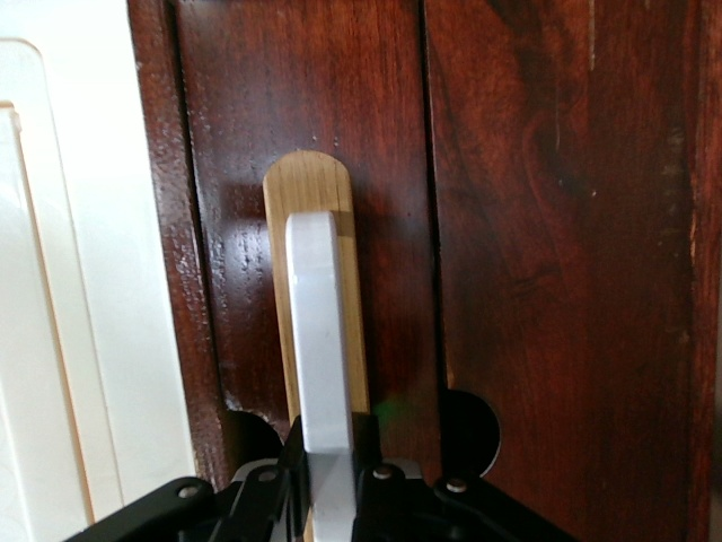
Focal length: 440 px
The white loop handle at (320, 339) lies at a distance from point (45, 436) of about 0.116m.
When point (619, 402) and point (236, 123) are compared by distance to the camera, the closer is point (236, 123).
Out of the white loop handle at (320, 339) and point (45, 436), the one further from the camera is point (45, 436).
